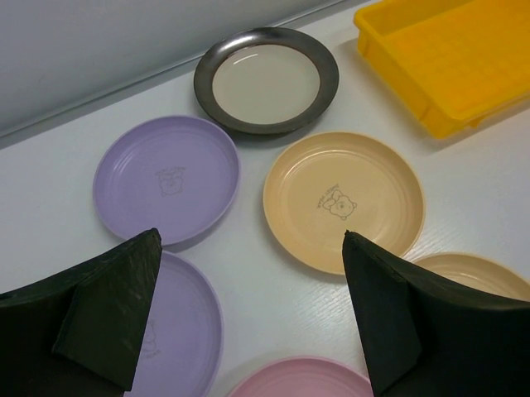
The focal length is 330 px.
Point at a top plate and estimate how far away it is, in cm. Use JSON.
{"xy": [266, 80], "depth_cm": 52.3}
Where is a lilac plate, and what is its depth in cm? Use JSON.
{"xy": [168, 177], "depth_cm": 44.9}
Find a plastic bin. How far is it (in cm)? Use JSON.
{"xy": [453, 57], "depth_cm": 52.6}
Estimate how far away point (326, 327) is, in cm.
36.1
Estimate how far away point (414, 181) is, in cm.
41.2
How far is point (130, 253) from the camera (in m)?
0.114
